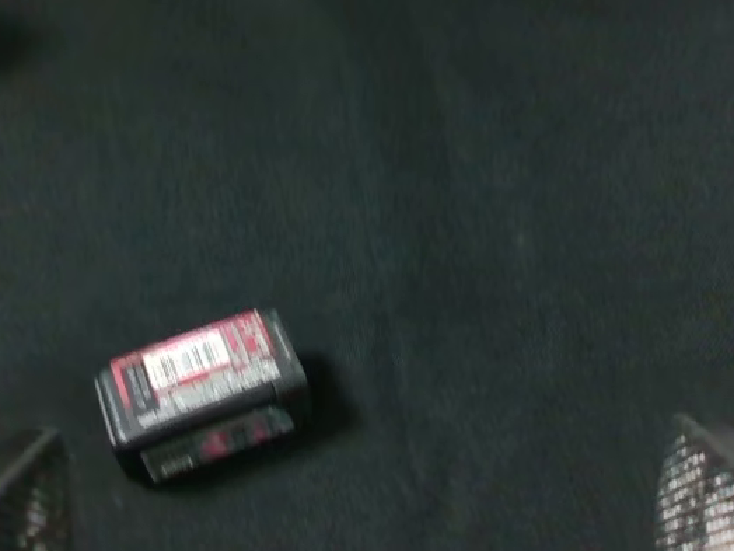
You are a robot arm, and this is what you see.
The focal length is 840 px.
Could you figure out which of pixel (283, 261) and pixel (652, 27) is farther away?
Pixel (652, 27)

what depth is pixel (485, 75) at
Approx. 483 millimeters

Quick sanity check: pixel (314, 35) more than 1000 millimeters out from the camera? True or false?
False

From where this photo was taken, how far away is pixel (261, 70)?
Approx. 475 millimeters

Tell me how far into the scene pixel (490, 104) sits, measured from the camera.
Approx. 472 millimeters

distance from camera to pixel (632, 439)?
Approx. 379 millimeters

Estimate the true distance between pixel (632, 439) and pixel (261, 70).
Approx. 275 millimeters

